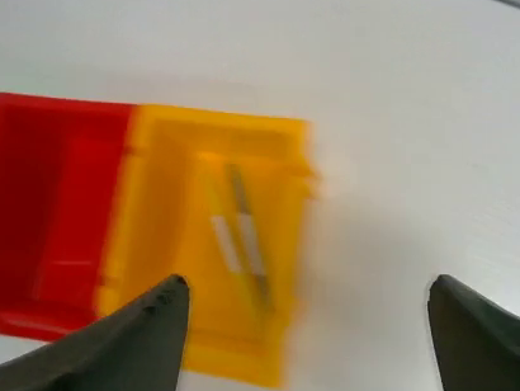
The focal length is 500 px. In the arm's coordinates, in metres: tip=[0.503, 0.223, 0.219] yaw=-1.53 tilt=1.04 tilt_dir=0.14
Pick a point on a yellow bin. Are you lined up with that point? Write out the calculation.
Yellow bin: pixel (175, 188)
Where the gripper would land if lowered vertically: (364, 296)
Offset right in the picture: about -0.147 m
Offset up in the picture: about 0.086 m
Picture right, in the arm's axes = (cos(yaw), sin(yaw)) = (cos(-1.53), sin(-1.53)) = (0.041, -0.999)
Picture up, in the arm's axes = (-sin(yaw), cos(yaw)) = (0.999, 0.041)
Move = offset right * picture right + offset up * picture up = -0.147 * (0.041, -0.999) + 0.086 * (0.999, 0.041) = (0.080, 0.150) m
Goal = tip + move = (0.503, 0.223) + (0.080, 0.150) = (0.583, 0.373) m
Distance to move = sqrt(0.080^2 + 0.150^2) = 0.170 m
Lined up (within 0.02 m)? 0.170 >= 0.02, so no
